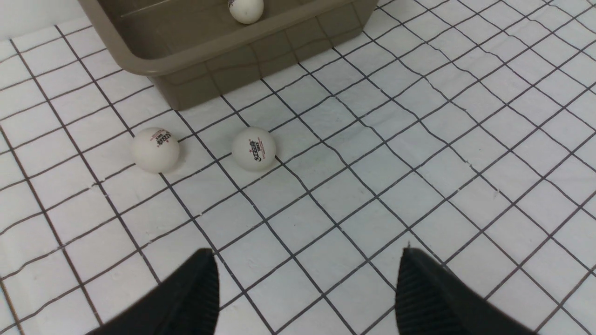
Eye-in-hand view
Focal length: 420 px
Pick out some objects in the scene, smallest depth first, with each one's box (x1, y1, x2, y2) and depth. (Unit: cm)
1. brown plastic box: [79, 0, 378, 110], 34.4 cm
2. white ball: [131, 127, 180, 173], 35.7 cm
3. white ball: [232, 127, 276, 171], 36.3 cm

